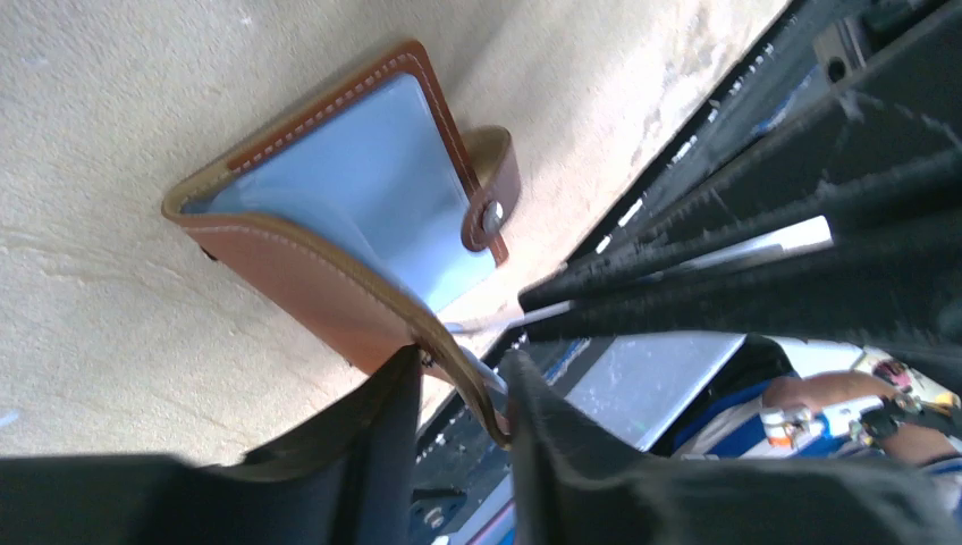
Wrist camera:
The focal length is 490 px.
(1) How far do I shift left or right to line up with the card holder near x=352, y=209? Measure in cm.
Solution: Relative to the jaws, the side-to-side position of the card holder is 3.2cm left.
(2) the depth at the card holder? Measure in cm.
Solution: From the viewpoint of this photo, the card holder is 14.3cm away.
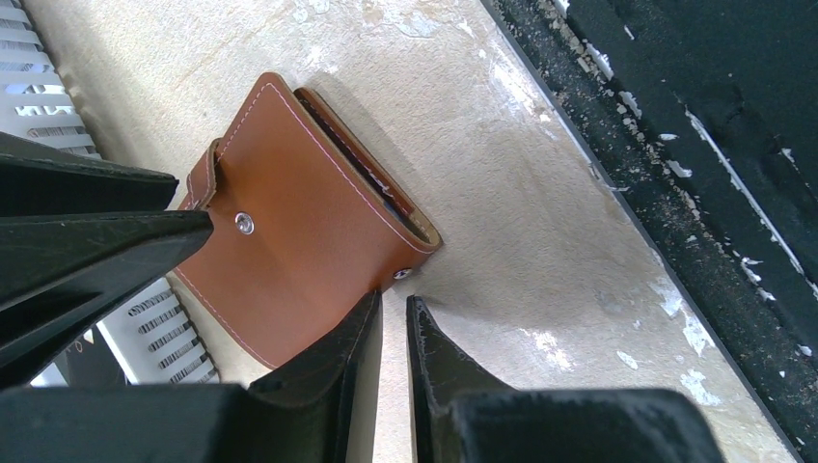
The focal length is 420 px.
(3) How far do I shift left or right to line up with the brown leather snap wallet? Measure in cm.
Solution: Relative to the jaws, the side-to-side position of the brown leather snap wallet is 2.3cm left.
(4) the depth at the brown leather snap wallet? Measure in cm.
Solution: From the viewpoint of this photo, the brown leather snap wallet is 14.4cm away.
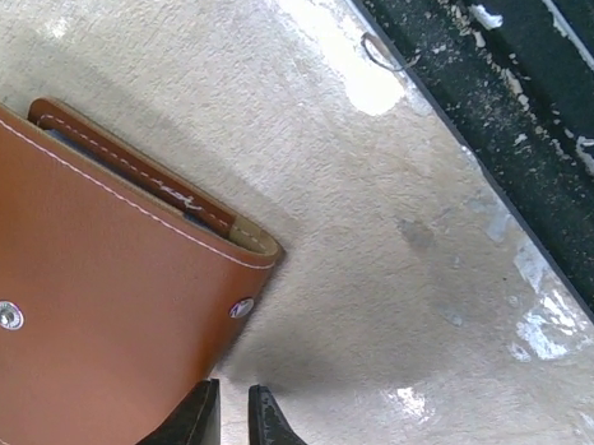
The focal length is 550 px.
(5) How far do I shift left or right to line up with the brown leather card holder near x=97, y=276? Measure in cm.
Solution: Relative to the jaws, the side-to-side position of the brown leather card holder is 3.2cm left.
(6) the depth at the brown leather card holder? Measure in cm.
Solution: From the viewpoint of this photo, the brown leather card holder is 13.4cm away.
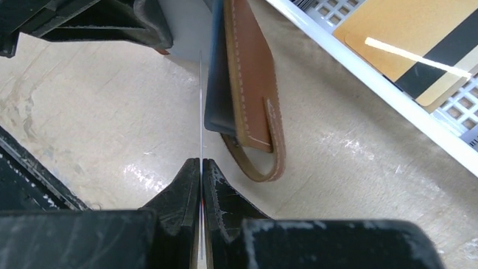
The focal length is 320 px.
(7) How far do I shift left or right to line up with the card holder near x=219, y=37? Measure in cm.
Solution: Relative to the jaws, the side-to-side position of the card holder is 0.7cm right.
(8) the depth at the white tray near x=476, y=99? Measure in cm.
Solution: From the viewpoint of this photo, the white tray is 17.2cm away.
